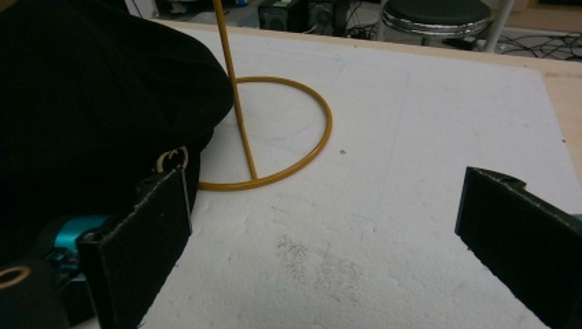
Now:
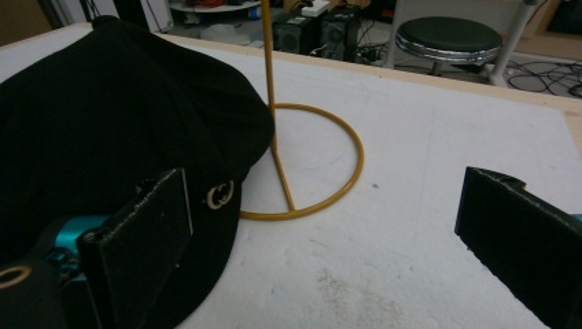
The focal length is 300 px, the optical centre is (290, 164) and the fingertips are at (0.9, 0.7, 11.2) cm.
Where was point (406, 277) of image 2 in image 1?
[369, 239]
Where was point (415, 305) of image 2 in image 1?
[375, 265]
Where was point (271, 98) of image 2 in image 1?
[229, 64]
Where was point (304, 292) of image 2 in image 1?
[261, 258]
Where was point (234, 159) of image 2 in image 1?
[182, 123]
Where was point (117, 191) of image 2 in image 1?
[44, 158]
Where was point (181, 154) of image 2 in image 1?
[117, 116]
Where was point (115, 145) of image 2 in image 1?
[45, 110]
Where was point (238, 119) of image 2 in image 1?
[191, 86]
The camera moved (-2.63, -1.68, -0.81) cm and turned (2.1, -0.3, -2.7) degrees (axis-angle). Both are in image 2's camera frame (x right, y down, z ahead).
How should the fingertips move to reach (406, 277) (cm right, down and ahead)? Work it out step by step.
In image 1: (369, 239)
Lens distortion: small
With the camera's turn undone = (369, 239) rotated by (-2.1, 0.3, 2.7) degrees = (368, 255)
Parallax in x = 368 - 406 = -38 px
Pixels from centre = 368 - 290 = 78 px
Depth = (focal length * move right - pixels from centre * move ahead) / parallax = (300 * (-2.63) - 78 * (-0.81)) / (-38) = (-789 - (-63.18)) / (-38) = -725.82 / (-38) = 19.1 cm
Right of the camera: about 7.5 cm
Down from the camera: about 7.3 cm
From the fingertips = (right, down, depth) - fingertips = (7.5, 7.3, 19.1) - (0.9, 0.7, 11.2) = (6.6, 6.6, 7.9) cm
Between the fingers? no
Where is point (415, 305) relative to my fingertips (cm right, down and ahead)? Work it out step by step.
In image 1: (375, 265)
Lens distortion: small
With the camera's turn undone = (375, 265) rotated by (-2.1, 0.3, 2.7) degrees = (373, 282)
Parallax in x = 373 - 415 = -42 px
Pixels from centre = 373 - 290 = 83 px
Depth = (focal length * move right - pixels from centre * move ahead) / parallax = (300 * (-2.63) - 83 * (-0.81)) / (-42) = (-789 - (-67.23)) / (-42) = -721.77 / (-42) = 17.2 cm
Right of the camera = (x - centre x) * depth / focal length = (415 - 290) * 17.2 / 300 = 7.2 cm
Down from the camera = (y - centre y) * depth / focal length = (305 - 164) * 17.2 / 300 = 8.1 cm
From the fingertips = (right, down, depth) - fingertips = (7.2, 8.1, 17.2) - (0.9, 0.7, 11.2) = (6.3, 7.4, 6.0) cm
Between the fingers? no
